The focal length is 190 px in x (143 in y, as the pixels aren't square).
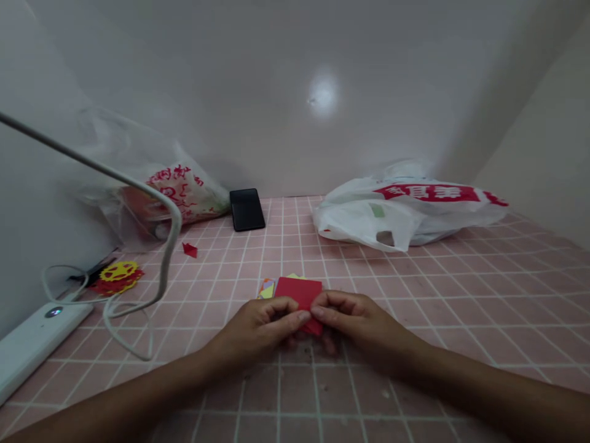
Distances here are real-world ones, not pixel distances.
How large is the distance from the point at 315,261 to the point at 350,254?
0.236ft

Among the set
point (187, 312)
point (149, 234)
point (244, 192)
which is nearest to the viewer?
point (187, 312)

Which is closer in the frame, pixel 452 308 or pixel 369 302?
pixel 369 302

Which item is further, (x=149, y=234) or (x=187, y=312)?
(x=149, y=234)

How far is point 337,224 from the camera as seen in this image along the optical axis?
32.4cm

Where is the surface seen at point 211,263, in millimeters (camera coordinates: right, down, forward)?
(-169, 113, 372)

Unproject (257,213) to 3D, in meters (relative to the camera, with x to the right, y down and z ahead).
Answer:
(-0.096, -0.026, 0.484)

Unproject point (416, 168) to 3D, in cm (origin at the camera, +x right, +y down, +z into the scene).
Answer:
(31.5, -18.2, 53.5)

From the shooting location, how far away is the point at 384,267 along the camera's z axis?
352 millimetres

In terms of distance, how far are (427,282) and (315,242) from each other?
0.205 meters

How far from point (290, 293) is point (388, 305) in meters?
0.145

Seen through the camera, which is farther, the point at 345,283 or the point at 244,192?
the point at 244,192

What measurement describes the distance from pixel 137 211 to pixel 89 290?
205mm

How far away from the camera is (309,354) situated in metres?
0.229

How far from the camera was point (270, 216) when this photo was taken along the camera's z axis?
0.516 m

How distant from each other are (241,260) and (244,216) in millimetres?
162

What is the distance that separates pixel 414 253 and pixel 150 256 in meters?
0.548

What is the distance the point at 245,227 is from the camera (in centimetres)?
46.4

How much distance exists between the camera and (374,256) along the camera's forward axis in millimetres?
376

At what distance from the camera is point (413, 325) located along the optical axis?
0.863ft

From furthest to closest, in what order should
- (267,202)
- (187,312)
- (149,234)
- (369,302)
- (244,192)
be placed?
(267,202)
(244,192)
(149,234)
(187,312)
(369,302)

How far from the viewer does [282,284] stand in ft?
1.033

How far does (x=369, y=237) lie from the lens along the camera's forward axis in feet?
1.031
